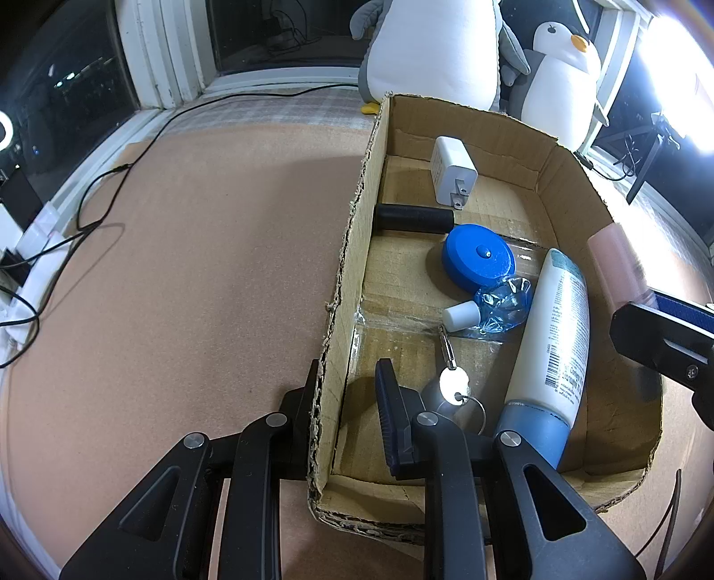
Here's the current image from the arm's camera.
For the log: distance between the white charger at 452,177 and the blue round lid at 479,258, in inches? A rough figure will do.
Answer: 2in.
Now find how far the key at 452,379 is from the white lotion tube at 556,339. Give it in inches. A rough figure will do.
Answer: 2in.
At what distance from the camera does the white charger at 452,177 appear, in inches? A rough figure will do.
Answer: 6in.
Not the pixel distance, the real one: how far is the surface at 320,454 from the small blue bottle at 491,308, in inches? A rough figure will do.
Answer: 4in.
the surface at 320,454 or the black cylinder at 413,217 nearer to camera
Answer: The surface at 320,454.
